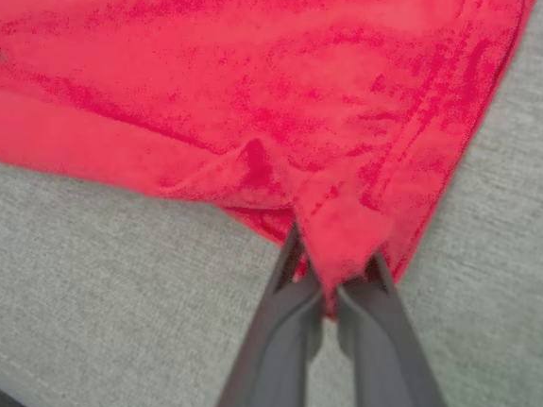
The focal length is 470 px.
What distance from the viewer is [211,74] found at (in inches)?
5.91

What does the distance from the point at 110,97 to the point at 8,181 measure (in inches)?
1.85

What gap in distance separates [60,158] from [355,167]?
3.86 inches

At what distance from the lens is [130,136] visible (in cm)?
15.3

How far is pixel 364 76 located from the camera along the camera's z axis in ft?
0.44

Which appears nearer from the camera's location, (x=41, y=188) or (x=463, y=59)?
(x=463, y=59)

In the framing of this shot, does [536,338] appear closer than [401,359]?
No

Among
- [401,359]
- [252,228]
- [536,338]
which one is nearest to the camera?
[401,359]

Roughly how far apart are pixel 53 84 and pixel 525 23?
156 mm

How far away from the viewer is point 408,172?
4.95 inches

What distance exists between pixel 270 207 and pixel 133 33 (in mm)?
80

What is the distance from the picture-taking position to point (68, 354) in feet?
0.49

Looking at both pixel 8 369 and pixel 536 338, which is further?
pixel 8 369

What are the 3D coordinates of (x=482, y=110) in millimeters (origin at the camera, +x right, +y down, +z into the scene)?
(60, -27, 127)

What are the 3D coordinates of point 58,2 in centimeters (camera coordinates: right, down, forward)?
(-7.6, -7.2, 17.2)

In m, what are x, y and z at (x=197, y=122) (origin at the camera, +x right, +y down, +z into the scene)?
(-0.023, -0.026, 0.148)

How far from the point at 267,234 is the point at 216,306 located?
2.6 centimetres

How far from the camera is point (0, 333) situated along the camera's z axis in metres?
0.16

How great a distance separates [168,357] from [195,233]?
1.45 inches

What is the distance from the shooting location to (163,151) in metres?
0.15

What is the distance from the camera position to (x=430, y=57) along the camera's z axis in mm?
131

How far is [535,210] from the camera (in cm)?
11.9

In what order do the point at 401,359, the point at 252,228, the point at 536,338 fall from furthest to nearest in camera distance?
the point at 252,228
the point at 536,338
the point at 401,359
